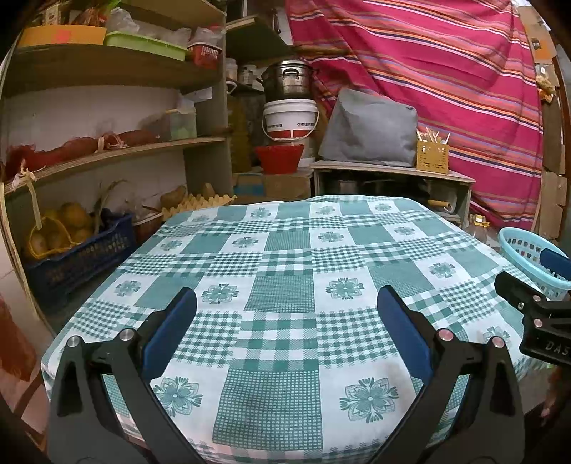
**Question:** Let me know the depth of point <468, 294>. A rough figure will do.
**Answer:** approximately 21 cm

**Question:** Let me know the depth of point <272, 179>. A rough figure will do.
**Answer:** approximately 90 cm

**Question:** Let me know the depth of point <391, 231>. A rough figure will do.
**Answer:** approximately 41 cm

